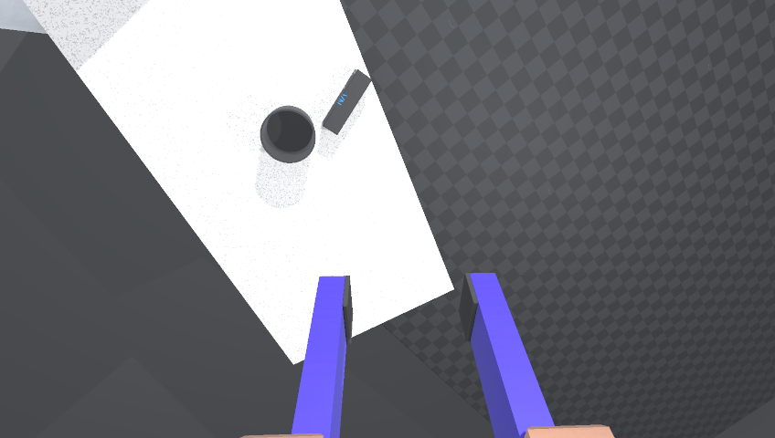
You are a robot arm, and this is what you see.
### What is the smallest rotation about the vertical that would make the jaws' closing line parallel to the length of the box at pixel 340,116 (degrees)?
55 degrees

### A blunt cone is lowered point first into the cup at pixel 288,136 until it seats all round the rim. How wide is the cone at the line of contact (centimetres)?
5 cm

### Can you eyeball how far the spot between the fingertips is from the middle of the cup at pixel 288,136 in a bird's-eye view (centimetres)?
6 cm

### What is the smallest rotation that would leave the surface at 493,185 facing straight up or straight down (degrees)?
0 degrees

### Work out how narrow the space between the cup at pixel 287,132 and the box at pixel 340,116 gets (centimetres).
1 cm

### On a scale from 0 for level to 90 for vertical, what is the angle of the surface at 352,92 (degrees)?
0 degrees

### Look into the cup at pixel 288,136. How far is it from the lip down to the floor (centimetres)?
4 cm

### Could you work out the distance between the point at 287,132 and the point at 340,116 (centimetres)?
6 cm

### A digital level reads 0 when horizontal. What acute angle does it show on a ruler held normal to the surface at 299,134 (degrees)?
90 degrees

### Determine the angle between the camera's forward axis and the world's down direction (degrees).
26 degrees

